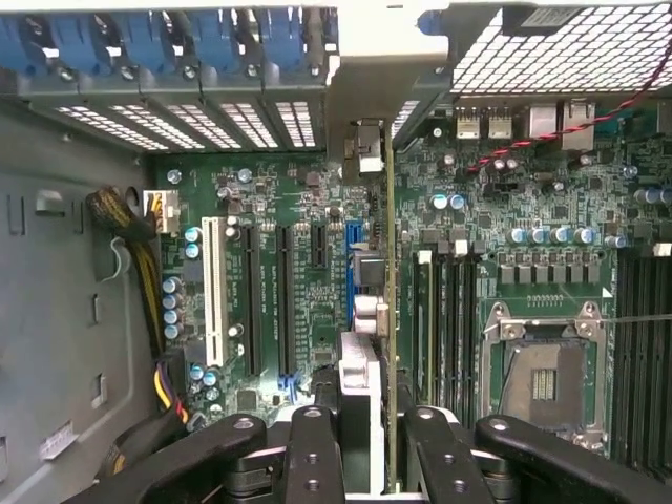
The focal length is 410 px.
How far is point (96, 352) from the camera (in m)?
0.193
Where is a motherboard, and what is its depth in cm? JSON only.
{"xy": [511, 244], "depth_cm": 24.8}
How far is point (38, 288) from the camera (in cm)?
15.5
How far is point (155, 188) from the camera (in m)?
0.246
